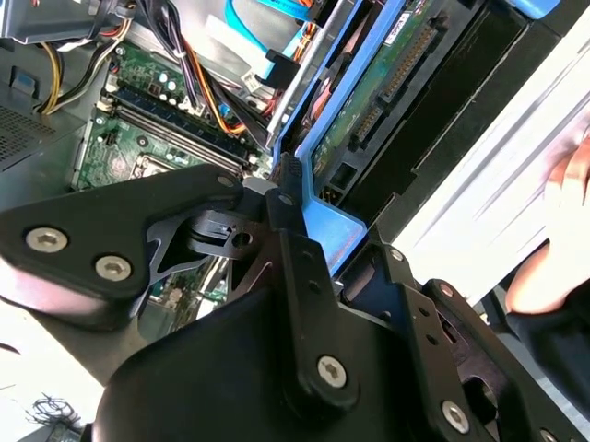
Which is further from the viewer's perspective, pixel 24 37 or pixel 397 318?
pixel 24 37

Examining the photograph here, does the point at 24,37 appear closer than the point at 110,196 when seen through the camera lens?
No

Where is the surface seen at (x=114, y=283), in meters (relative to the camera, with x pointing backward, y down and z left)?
(-0.064, 0.011, 0.031)

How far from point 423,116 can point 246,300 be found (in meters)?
0.093

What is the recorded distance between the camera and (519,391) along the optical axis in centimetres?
8.6

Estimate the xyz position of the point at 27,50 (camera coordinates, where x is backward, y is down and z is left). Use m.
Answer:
(-0.338, -0.158, 0.250)

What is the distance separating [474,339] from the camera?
0.327 ft

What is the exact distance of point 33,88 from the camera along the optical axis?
0.355 metres

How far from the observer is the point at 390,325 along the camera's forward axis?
0.305 feet

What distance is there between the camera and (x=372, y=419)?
2.58 inches

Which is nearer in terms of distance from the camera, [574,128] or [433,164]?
[433,164]

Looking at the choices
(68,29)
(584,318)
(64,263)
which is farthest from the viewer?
(584,318)

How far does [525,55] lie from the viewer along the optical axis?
0.183 meters

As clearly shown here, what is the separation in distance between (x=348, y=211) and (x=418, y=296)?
0.055 m

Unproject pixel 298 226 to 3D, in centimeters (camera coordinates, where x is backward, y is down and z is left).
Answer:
(-10.5, 0.2, -0.1)

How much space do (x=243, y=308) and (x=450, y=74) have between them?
10.3 centimetres

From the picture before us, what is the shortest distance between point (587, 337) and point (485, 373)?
581 mm

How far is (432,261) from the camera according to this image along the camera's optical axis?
46.4 centimetres

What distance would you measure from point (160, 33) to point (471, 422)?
0.972 ft

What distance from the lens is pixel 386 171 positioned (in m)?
0.138

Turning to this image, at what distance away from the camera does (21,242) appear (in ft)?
0.201

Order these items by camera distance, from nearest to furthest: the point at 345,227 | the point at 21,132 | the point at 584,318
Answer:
the point at 345,227 → the point at 21,132 → the point at 584,318

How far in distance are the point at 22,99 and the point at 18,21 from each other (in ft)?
0.613
